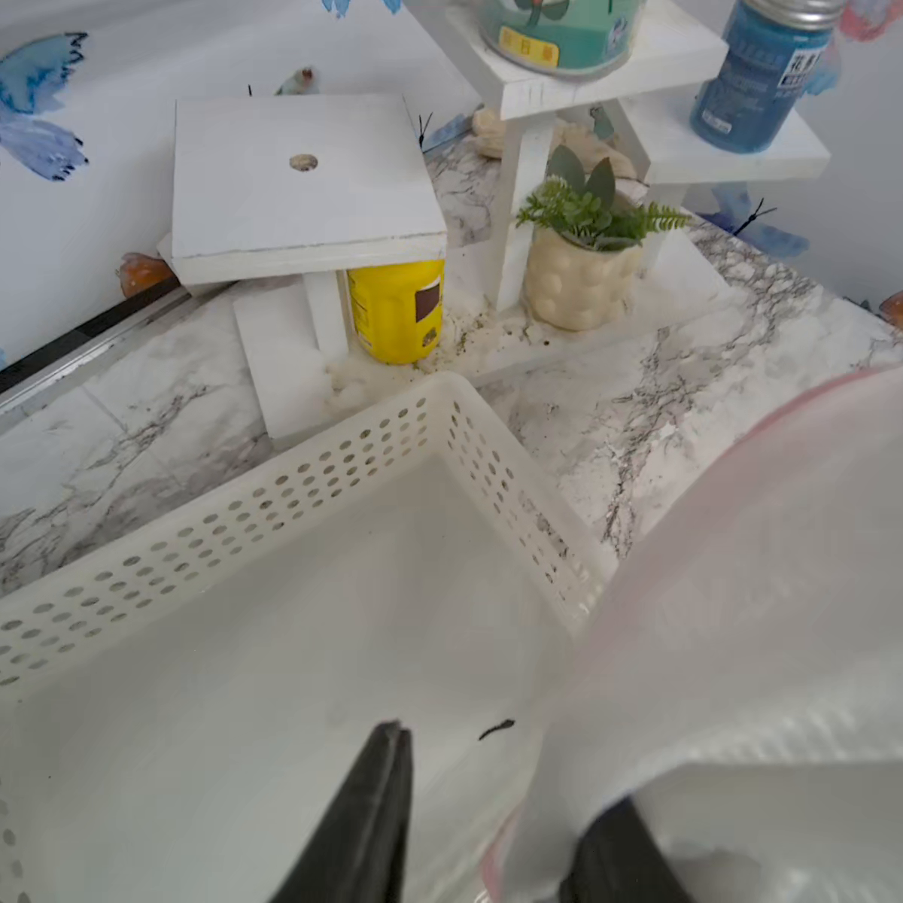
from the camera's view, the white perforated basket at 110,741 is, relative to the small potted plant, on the left.
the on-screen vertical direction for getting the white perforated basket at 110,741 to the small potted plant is up
